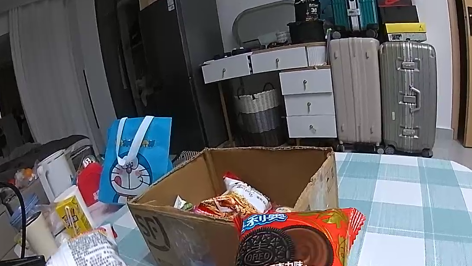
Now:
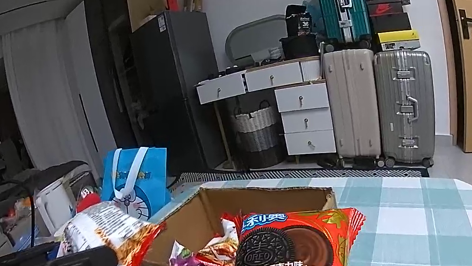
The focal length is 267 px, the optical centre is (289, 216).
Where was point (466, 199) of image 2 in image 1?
[462, 179]
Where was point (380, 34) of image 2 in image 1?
[387, 25]
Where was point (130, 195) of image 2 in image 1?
[132, 163]
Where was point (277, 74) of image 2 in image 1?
[283, 57]
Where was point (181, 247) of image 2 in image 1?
[183, 202]
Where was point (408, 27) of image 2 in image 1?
[416, 19]
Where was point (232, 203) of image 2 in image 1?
[235, 164]
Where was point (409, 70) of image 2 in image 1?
[414, 61]
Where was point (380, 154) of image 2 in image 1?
[380, 142]
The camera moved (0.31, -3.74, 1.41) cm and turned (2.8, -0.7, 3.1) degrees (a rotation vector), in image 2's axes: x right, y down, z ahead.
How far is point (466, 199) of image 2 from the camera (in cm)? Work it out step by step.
Same point in image 1: (462, 179)
Lens distortion: too large to triangulate
Estimated depth ≈ 42.7 cm
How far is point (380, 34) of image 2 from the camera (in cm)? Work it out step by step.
Same point in image 1: (387, 25)
Lens distortion: too large to triangulate
Estimated depth ≈ 140.4 cm
